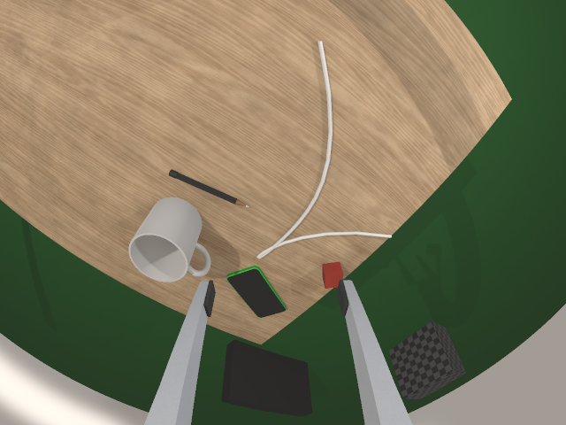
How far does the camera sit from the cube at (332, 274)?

46.3 cm.

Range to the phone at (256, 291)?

51.2 cm.

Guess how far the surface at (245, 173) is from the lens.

39.0 cm.

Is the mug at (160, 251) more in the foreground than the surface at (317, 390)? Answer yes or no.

Yes.

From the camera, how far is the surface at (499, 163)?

108.9 cm.

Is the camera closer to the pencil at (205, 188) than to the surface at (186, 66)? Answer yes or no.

No.

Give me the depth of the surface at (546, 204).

124.7 cm.

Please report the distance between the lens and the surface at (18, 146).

32.8 cm.

